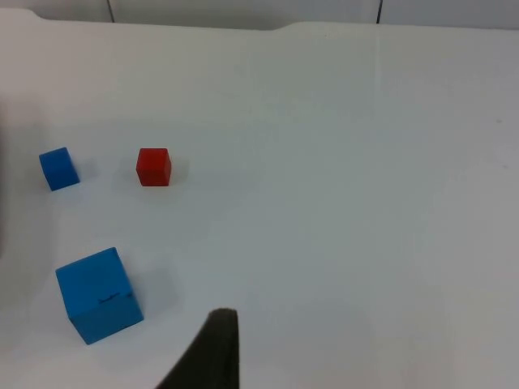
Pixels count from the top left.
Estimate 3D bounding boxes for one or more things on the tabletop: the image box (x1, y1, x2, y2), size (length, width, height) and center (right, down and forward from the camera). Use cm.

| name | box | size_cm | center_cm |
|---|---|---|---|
| small blue cube | [56, 248, 144, 344] | [5.1, 5.0, 4.7] | [-13.0, 8.6, 40.6] |
| red cube | [136, 148, 172, 186] | [3.3, 2.9, 2.8] | [-10.8, -2.7, 52.0] |
| small blue cube | [39, 147, 79, 191] | [2.9, 2.8, 2.9] | [-20.8, -2.5, 52.0] |

